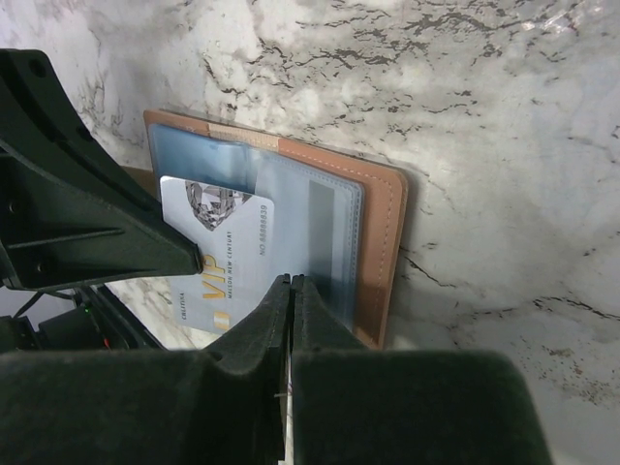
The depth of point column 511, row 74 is 8.8 cm.
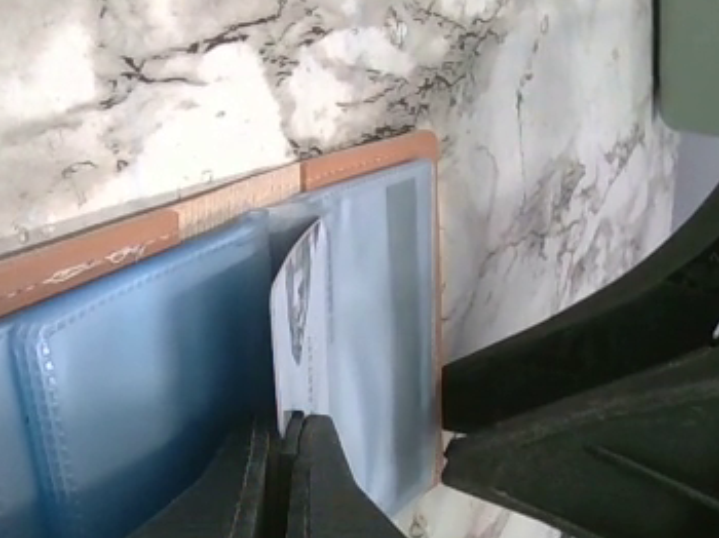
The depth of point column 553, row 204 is 34.8 cm.
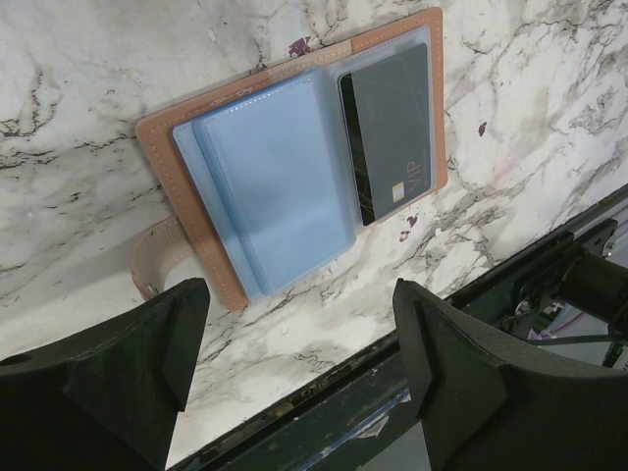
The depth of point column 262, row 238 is 17.7 cm.
